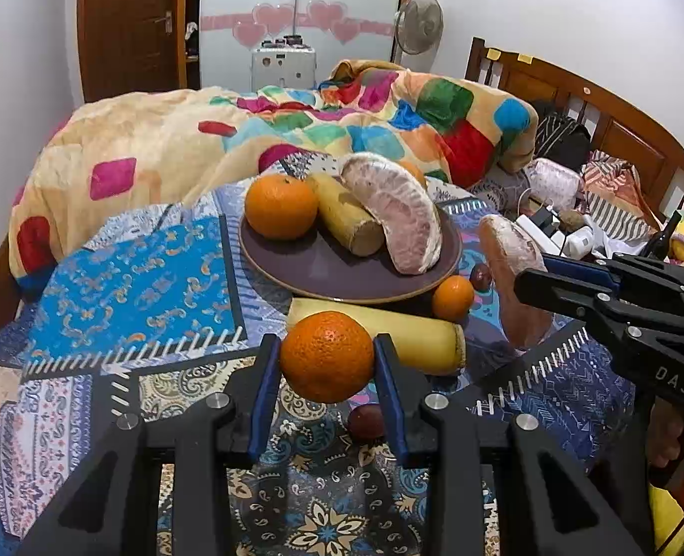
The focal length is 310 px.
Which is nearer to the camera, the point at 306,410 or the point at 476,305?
the point at 306,410

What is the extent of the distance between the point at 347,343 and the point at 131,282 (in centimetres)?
21.0

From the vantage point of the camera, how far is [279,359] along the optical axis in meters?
0.108

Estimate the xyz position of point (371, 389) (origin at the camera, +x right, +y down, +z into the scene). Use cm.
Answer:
(1.8, 6.7, 17.6)

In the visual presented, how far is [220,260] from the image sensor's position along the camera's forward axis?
0.805 ft

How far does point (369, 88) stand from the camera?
0.841 meters

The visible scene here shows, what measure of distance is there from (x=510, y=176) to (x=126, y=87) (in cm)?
265.1

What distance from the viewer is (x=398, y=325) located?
0.176 metres

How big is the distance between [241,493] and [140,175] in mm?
484

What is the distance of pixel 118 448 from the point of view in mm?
52

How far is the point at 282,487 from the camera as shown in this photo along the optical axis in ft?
0.421

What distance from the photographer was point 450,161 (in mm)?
604

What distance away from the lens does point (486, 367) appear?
0.624ft

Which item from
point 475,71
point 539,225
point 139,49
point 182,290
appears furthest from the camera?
point 139,49

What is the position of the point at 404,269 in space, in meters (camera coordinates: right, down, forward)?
(0.048, -0.006, 0.233)

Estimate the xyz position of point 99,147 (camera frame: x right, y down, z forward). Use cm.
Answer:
(-46.6, -24.9, 41.7)

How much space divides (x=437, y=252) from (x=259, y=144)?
0.345 m

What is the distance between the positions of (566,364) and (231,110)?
81.6 centimetres

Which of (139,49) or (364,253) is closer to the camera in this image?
(364,253)

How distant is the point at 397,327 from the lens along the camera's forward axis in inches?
6.87

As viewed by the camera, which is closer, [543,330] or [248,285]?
[543,330]

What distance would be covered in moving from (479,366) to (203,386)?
18.0 cm

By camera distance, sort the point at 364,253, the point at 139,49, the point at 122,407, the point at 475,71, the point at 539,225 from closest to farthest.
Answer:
the point at 122,407 < the point at 364,253 < the point at 539,225 < the point at 475,71 < the point at 139,49
